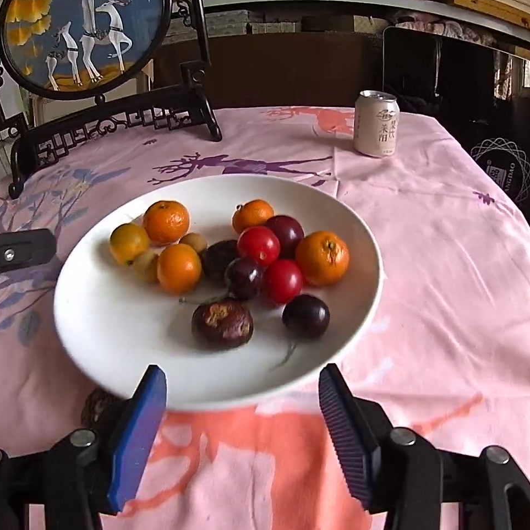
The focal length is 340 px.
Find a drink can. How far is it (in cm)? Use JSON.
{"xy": [376, 116], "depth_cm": 39.4}
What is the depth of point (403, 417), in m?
0.179
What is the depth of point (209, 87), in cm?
109.7
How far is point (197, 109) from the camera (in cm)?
54.9
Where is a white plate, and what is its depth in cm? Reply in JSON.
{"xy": [119, 325], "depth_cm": 24.6}
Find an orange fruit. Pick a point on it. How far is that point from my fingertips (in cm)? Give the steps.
Where the fingertips would meet: at (247, 379), depth ≈ 12.9 cm
Orange fruit: at (321, 256), depth ≈ 23.4 cm
Forward = object depth − fingertip depth = 23.4 − 12.9 = 10.5 cm
Right of the fingertips ≈ 5.3 cm
Down from the fingertips ≈ -5.8 cm
Straight-line distance = √(forward² + right² + down²) = √(10.5² + 5.3² + (-5.8)²) = 13.1 cm
